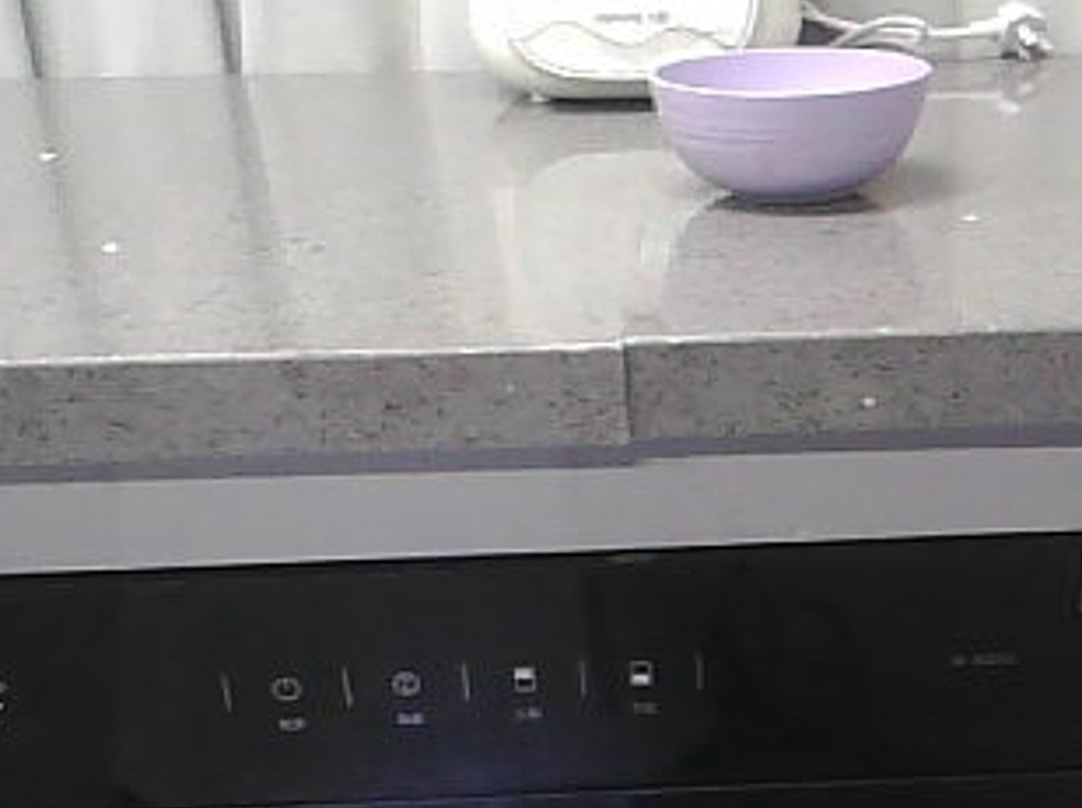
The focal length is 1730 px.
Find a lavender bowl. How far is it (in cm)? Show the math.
Location: (796, 124)
Endpoints: (663, 124), (915, 124)
Size in pixels = 915 - 663 = 252 px
Physical size ≈ 11.5 cm
Distance = focal length × physical size / size in pixels = 1730 × 11.5 / 252 = 78.9 cm
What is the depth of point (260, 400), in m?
0.631
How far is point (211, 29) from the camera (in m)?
1.200
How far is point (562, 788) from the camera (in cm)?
72.0
